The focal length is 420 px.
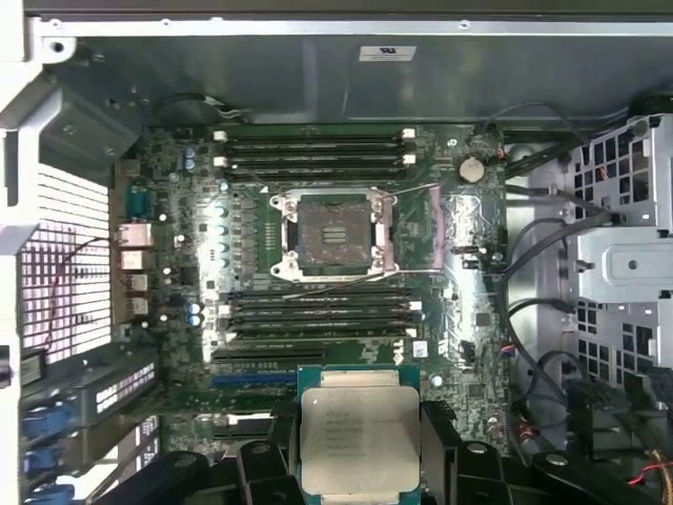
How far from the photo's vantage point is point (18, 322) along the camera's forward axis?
0.612ft

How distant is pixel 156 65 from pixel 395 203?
0.197m

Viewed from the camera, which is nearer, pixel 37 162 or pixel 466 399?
pixel 37 162

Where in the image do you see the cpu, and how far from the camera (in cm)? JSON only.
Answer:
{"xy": [360, 437], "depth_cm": 14.4}

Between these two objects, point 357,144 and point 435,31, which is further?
point 357,144

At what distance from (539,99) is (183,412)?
0.331m

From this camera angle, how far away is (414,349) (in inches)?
13.44

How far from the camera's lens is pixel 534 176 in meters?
0.364

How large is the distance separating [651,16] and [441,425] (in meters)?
0.216

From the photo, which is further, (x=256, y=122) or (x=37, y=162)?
(x=256, y=122)

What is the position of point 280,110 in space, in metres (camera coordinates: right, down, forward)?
(-0.043, -0.113, 0.319)

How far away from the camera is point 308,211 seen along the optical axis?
0.337 meters

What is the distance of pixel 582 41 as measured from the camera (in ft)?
0.679

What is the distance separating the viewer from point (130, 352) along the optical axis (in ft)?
1.017

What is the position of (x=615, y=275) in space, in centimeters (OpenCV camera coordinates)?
(17.9, 1.1, 26.3)

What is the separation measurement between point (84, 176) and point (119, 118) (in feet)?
0.149

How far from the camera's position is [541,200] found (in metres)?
0.361

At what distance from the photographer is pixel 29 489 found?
207 millimetres
